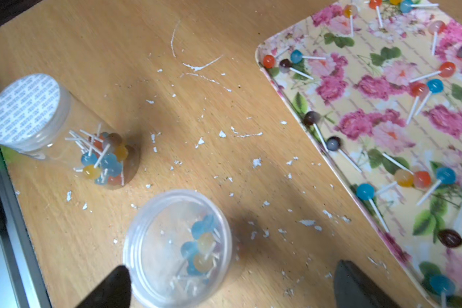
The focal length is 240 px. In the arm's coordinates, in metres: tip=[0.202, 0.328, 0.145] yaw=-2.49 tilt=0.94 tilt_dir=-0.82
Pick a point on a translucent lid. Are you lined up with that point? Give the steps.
Translucent lid: pixel (178, 245)
Spot straight below the gripper: (249, 273)
Offset right in the picture ≈ -0.028 m
Offset up in the picture ≈ 0.013 m
Picture right, in the arm's axes = (cos(yaw), sin(yaw)) = (cos(-2.49), sin(-2.49)) = (-0.795, -0.606)
Picture up, in the arm's axes = (-sin(yaw), cos(yaw)) = (0.606, -0.795)
Move = offset right * picture right + offset up * picture up = -0.028 * (-0.795, -0.606) + 0.013 * (0.606, -0.795) = (0.030, 0.007) m
Target = tip + move = (0.202, 0.328) + (0.030, 0.007) = (0.232, 0.335) m
Length of the move = sqrt(0.030^2 + 0.007^2) = 0.031 m
Lined up (within 0.02 m)? 0.031 >= 0.02, so no
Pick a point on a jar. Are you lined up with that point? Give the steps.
Jar: pixel (41, 123)
Spot straight below the gripper: (249, 273)
Offset right in the picture ≈ -0.129 m
Offset up in the picture ≈ 0.083 m
Picture right, in the arm's axes = (cos(yaw), sin(yaw)) = (cos(-2.49), sin(-2.49)) = (-0.795, -0.606)
Picture up, in the arm's axes = (-sin(yaw), cos(yaw)) = (0.606, -0.795)
Move = offset right * picture right + offset up * picture up = -0.129 * (-0.795, -0.606) + 0.083 * (0.606, -0.795) = (0.153, 0.012) m
Target = tip + move = (0.202, 0.328) + (0.153, 0.012) = (0.355, 0.340) m
Length of the move = sqrt(0.153^2 + 0.012^2) = 0.153 m
Lined up (within 0.02 m)? 0.153 >= 0.02, so no
